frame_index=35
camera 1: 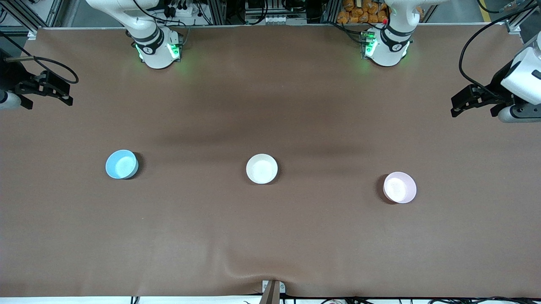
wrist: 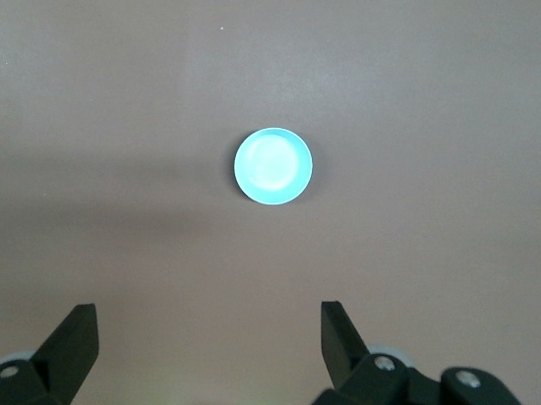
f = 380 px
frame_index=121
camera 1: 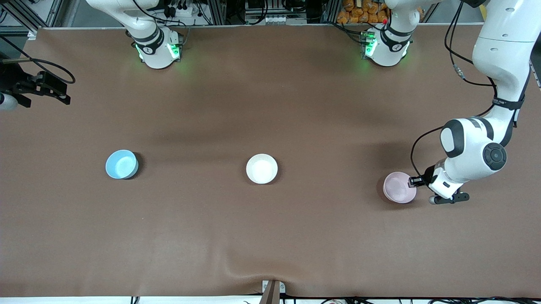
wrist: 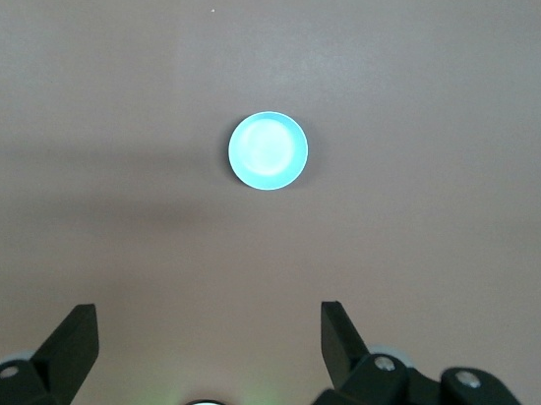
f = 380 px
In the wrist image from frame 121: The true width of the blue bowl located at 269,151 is 124 millimetres.
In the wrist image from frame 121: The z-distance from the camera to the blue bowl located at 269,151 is 609 millimetres.
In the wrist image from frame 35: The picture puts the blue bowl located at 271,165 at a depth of 618 millimetres.
